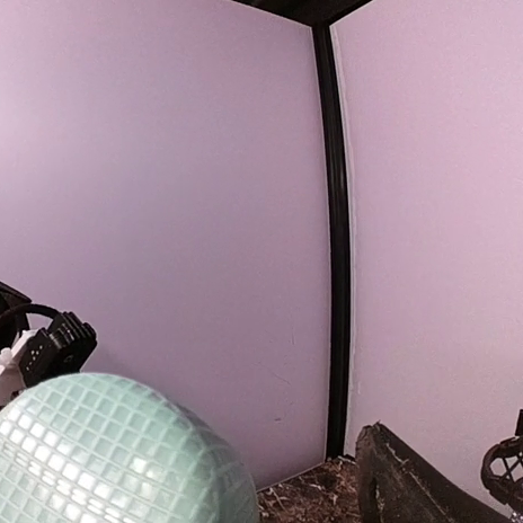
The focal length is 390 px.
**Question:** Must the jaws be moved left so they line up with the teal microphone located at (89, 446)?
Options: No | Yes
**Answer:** Yes

